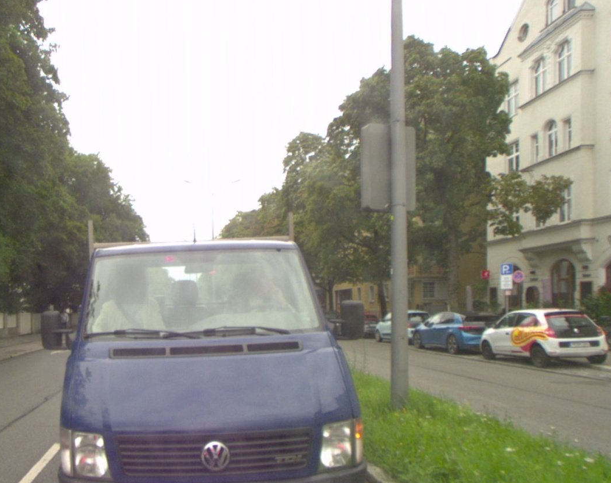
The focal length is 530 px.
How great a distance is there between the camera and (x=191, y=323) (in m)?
4.61

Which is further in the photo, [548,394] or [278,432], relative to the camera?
[548,394]

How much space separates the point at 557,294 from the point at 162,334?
30710 mm

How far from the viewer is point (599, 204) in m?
29.2

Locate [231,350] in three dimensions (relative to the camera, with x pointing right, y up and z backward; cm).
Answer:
(-51, -71, -334)

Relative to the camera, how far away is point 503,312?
3549 centimetres

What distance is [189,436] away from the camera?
2.65 metres

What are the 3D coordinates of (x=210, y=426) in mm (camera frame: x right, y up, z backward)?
(-524, -987, -2688)

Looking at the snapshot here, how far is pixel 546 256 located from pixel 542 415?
976 inches

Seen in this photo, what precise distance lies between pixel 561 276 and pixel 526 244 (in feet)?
8.63

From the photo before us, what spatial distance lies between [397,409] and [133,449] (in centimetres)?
418

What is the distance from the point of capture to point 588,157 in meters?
29.5

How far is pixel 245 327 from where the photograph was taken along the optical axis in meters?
4.36

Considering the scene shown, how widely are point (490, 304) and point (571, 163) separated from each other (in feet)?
29.5

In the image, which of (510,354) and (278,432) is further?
(510,354)

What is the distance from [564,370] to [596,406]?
6140mm

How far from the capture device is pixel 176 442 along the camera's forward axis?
262 cm

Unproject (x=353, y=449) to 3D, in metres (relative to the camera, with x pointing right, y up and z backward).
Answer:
(0.23, -1.15, -2.93)

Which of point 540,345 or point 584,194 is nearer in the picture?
point 540,345

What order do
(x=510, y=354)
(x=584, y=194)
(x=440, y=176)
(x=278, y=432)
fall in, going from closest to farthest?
(x=278, y=432) → (x=510, y=354) → (x=440, y=176) → (x=584, y=194)

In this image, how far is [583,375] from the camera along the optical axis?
49.5ft

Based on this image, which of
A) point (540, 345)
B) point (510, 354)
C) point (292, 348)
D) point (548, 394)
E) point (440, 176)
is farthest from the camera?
point (440, 176)

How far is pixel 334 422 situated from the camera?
2.99 m
